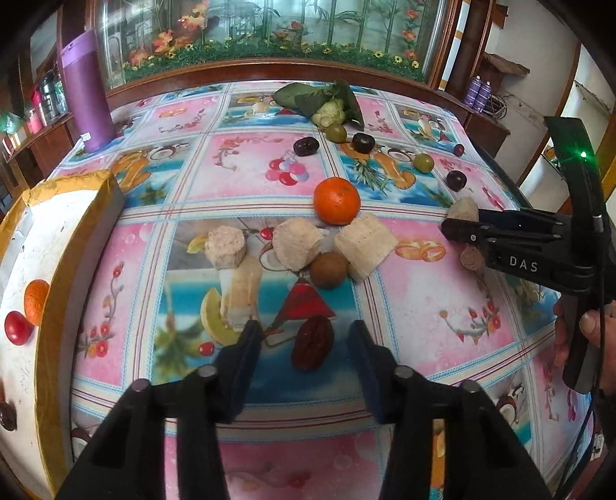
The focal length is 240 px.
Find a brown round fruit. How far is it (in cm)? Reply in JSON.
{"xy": [328, 269], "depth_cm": 13.1}
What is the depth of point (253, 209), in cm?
17.6
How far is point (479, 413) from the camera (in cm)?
4.8
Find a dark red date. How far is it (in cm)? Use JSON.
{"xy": [311, 348], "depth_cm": 11.1}
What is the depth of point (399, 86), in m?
0.88
